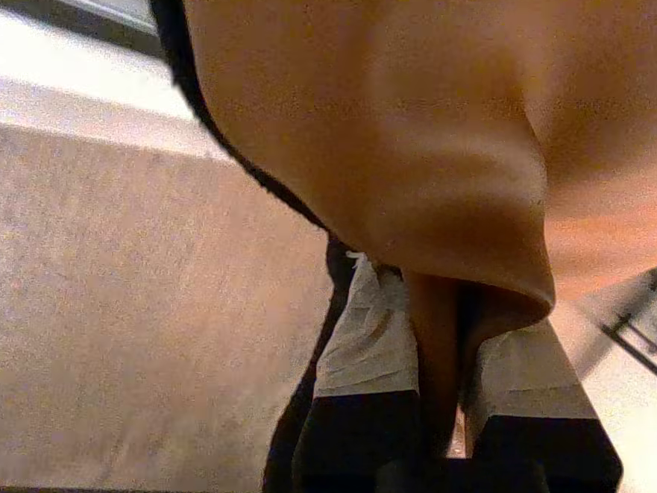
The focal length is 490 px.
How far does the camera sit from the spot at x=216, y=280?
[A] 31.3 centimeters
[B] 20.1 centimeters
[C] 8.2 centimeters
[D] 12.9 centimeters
A

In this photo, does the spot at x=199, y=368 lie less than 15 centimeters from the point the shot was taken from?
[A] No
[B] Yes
A

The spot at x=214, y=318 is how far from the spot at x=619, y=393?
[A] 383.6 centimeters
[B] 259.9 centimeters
B

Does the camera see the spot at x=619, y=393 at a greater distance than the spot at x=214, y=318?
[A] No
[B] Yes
B

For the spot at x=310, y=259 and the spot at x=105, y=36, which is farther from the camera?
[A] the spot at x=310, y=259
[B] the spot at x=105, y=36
A

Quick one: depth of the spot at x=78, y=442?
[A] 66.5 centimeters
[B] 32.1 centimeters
B

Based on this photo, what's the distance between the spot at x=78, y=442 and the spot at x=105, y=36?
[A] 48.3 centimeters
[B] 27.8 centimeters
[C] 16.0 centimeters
B

